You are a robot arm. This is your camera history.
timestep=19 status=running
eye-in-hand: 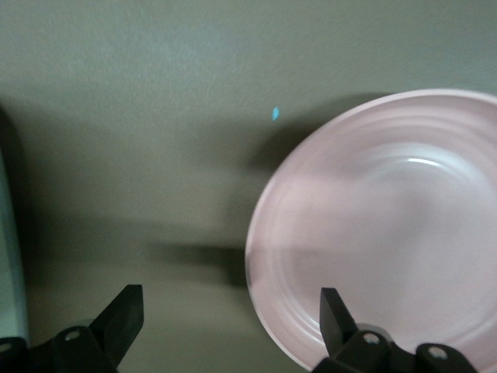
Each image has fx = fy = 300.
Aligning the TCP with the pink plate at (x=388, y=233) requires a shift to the right.
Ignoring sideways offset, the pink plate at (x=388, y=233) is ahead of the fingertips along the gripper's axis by 3.9cm.
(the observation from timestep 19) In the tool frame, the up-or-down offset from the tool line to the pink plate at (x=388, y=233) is 3.0cm up.
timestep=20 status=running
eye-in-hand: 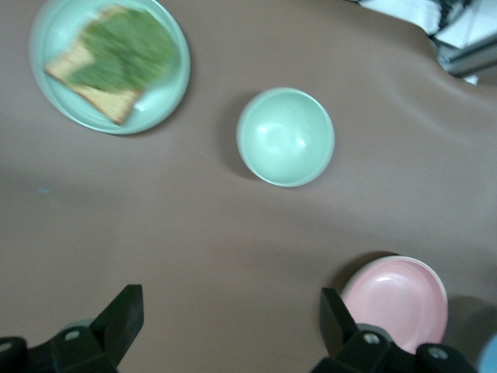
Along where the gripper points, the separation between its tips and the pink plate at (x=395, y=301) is 33.1cm.
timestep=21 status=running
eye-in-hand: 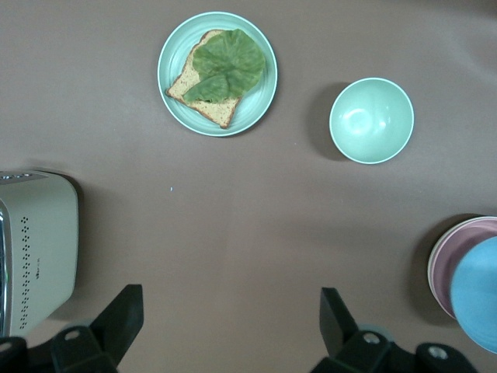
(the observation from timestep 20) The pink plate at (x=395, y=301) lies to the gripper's right.
